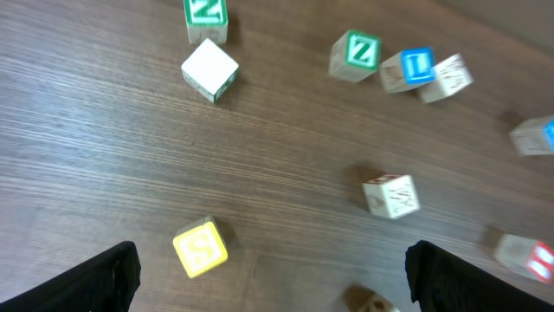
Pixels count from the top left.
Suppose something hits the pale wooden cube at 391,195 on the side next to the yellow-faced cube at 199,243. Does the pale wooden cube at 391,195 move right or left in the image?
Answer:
right
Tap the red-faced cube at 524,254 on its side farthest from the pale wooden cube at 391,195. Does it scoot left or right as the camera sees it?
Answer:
left
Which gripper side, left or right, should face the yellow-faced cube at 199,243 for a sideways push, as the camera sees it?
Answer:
left
